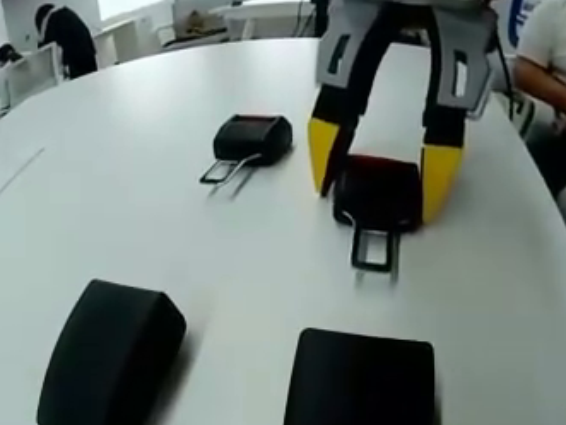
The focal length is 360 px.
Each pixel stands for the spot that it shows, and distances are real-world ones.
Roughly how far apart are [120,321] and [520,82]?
1.079 metres

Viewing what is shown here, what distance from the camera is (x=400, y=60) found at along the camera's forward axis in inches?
21.30

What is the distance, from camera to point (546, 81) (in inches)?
29.34

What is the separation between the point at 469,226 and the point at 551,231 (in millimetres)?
67

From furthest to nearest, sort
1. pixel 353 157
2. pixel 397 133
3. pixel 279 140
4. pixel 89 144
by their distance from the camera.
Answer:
pixel 89 144, pixel 397 133, pixel 279 140, pixel 353 157

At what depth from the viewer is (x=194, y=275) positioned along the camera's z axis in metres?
0.191

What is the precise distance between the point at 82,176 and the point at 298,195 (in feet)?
0.712

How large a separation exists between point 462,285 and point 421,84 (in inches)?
13.81

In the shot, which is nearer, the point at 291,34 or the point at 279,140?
the point at 279,140

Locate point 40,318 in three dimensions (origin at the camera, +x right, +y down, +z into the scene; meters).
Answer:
(-0.153, 0.051, 0.181)

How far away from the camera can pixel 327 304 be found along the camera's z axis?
0.550ft

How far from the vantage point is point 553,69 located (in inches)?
30.12

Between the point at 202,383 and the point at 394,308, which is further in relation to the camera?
the point at 394,308

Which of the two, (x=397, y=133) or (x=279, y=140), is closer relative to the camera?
(x=279, y=140)

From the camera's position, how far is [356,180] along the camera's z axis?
0.681 feet

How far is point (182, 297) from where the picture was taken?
7.09 inches

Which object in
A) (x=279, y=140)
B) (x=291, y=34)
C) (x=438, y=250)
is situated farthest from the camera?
(x=291, y=34)

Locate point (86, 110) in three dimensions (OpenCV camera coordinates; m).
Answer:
(-0.312, -0.183, 0.504)

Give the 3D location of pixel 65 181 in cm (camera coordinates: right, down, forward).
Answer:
(-21.3, -4.5, 31.2)

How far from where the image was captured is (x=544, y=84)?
74.6 centimetres

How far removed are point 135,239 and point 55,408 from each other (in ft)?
0.412

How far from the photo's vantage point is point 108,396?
0.114 m

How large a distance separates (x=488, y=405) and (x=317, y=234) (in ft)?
0.425
